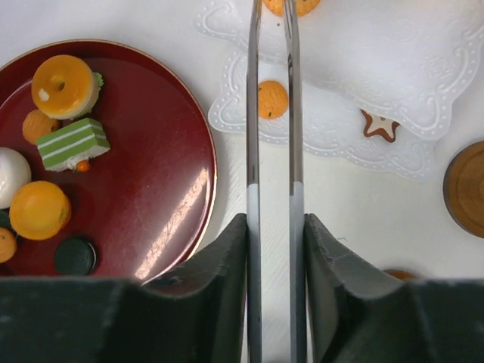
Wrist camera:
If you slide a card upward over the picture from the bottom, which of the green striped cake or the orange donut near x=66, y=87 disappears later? the orange donut
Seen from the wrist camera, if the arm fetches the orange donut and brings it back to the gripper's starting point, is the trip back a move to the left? no
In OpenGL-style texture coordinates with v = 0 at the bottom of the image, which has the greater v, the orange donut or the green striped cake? the orange donut
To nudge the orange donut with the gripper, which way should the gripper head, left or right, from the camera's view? left
